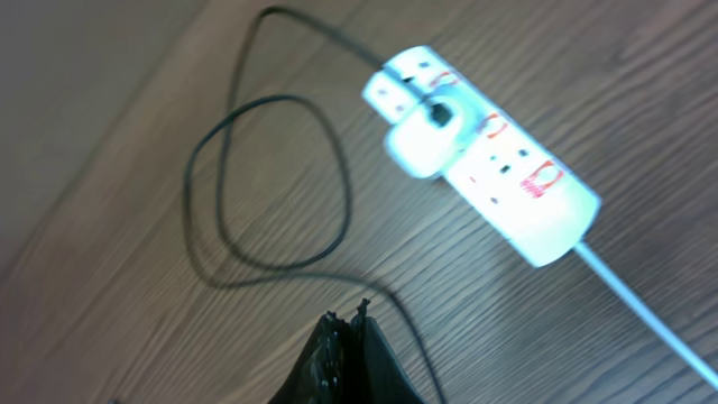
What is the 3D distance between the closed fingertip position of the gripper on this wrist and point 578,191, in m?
0.230

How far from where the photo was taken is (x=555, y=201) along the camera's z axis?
260 millimetres

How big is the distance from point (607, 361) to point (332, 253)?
0.235m

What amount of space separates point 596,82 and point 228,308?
0.405 m

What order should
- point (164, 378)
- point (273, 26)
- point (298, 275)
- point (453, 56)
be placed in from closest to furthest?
point (453, 56), point (298, 275), point (273, 26), point (164, 378)

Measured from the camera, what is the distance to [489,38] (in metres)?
0.310

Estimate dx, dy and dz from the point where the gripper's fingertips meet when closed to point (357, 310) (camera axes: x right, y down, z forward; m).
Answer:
(0.002, 0.068, 0.246)

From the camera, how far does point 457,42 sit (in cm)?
32.0

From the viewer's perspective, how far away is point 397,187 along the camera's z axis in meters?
0.333

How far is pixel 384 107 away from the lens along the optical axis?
316 millimetres

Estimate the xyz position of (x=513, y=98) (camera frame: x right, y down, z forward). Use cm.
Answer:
(13.0, -8.4, 30.0)

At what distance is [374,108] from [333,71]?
0.061 meters

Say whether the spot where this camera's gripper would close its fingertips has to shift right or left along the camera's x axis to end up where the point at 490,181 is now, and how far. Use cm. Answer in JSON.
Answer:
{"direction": "right", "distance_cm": 10.3}

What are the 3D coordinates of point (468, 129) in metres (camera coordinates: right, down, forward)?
(0.080, -0.051, 0.260)

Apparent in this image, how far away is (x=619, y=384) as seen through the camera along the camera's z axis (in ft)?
0.857

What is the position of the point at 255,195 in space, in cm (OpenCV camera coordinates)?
(-10.9, -0.5, 39.4)

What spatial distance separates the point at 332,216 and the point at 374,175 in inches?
2.24

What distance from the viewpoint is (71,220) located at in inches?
20.27

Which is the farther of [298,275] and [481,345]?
[298,275]

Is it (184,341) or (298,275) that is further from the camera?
(184,341)

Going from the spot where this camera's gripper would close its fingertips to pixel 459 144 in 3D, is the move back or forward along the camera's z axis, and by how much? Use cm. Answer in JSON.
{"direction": "forward", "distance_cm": 17.0}

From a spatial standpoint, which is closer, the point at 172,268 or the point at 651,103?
the point at 651,103

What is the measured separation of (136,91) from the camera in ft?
1.565

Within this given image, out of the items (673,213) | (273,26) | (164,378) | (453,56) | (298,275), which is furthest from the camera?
(164,378)

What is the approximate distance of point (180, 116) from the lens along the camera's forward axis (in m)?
0.445

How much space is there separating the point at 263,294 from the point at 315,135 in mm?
175

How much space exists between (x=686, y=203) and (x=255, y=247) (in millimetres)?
369
